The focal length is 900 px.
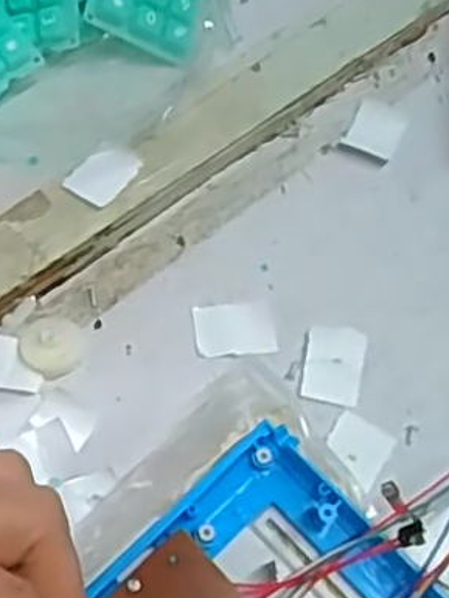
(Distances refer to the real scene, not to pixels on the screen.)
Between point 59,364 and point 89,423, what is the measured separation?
0.088 feet

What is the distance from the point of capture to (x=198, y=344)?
1.104ft

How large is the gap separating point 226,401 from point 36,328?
8.2 centimetres

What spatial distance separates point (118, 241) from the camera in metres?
0.35

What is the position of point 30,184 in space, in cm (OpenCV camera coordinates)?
(-7.7, -4.5, 34.9)

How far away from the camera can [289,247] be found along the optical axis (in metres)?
0.35

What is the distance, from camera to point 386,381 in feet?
1.09

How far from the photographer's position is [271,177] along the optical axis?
1.208 feet

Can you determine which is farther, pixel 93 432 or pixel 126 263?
pixel 126 263

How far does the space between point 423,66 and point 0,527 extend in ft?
0.88

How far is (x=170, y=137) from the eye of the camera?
0.36 m

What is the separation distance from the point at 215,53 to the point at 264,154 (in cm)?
4.9

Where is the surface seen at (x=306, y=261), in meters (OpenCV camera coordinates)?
(0.032, -0.015, 0.352)

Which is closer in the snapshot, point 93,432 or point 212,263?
point 93,432

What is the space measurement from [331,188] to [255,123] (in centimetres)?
4.0

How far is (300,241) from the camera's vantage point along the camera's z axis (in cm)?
35.6

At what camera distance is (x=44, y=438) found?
1.022ft

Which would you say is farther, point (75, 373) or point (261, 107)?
point (261, 107)

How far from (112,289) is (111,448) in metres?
0.06

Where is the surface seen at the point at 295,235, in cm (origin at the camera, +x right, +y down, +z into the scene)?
(2.8, -2.5, 35.8)

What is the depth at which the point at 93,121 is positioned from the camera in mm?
361
